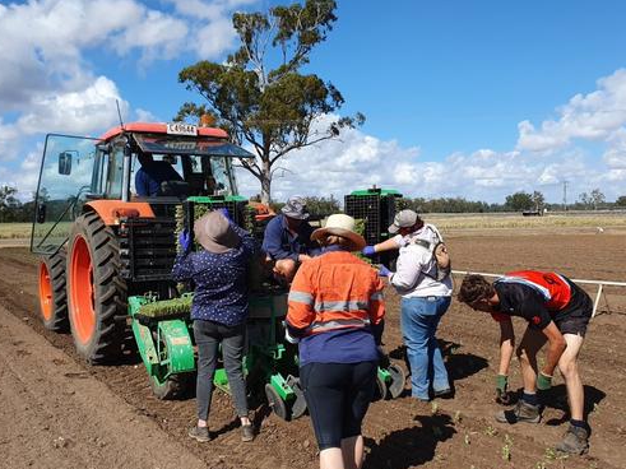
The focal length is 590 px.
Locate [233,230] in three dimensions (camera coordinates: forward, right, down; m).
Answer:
(4.31, -0.58, -0.03)

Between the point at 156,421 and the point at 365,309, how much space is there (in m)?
2.36

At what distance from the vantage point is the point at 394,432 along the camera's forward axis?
14.5ft

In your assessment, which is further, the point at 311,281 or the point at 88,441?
the point at 88,441

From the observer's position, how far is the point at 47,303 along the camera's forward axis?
851 centimetres

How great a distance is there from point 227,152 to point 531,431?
4254 millimetres

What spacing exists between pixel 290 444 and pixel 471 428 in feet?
4.52

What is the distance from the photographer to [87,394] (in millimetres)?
5335

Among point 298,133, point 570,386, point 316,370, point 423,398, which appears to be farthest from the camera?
point 298,133

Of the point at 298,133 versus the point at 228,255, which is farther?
the point at 298,133

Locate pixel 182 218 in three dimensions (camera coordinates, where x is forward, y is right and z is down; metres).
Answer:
(5.05, -1.11, -0.14)

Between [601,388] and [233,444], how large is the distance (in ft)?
11.0

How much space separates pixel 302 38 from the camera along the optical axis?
33.3m

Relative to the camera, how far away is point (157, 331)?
515 centimetres

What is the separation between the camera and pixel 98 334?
19.3 ft

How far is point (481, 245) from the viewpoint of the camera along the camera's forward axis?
2460 centimetres

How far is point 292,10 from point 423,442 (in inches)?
1262

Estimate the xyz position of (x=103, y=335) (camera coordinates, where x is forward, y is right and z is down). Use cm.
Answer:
(589, -210, 102)

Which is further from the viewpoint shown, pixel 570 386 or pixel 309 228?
pixel 309 228

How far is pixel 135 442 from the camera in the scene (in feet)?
13.9

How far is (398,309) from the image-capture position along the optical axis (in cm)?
984

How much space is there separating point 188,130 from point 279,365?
3011 mm

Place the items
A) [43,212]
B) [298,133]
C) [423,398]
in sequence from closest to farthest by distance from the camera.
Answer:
1. [423,398]
2. [43,212]
3. [298,133]
